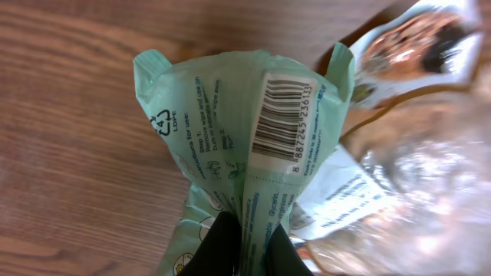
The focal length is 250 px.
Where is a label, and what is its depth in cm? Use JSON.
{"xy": [343, 196], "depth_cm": 15.2}
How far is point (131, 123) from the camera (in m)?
0.153
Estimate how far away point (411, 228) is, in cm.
16.0
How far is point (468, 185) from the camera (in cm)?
14.9
